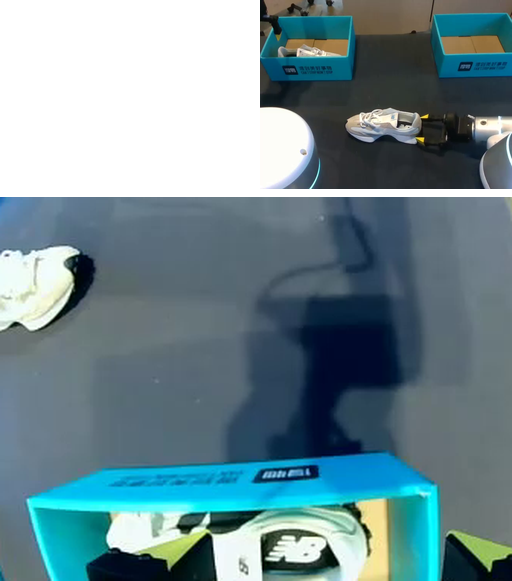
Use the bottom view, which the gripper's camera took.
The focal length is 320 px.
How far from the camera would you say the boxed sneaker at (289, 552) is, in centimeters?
30 cm
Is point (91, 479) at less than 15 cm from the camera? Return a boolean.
False
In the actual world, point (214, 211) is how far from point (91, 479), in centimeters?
36 cm
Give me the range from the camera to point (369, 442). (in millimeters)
333 mm
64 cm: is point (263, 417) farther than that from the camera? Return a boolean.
False
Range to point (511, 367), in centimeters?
31 cm
